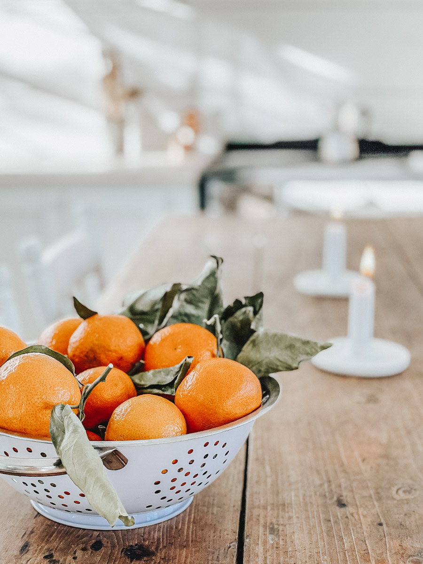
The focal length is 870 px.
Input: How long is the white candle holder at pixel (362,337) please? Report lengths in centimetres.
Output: roughly 14.3 cm
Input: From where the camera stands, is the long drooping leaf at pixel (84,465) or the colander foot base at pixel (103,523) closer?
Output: the long drooping leaf
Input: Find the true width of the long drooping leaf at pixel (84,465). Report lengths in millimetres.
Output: roughly 24 mm
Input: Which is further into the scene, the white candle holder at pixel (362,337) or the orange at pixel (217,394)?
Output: the white candle holder
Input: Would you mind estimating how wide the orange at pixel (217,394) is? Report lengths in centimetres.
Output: roughly 6.3 cm
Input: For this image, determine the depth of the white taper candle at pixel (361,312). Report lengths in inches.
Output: roughly 37.5 in
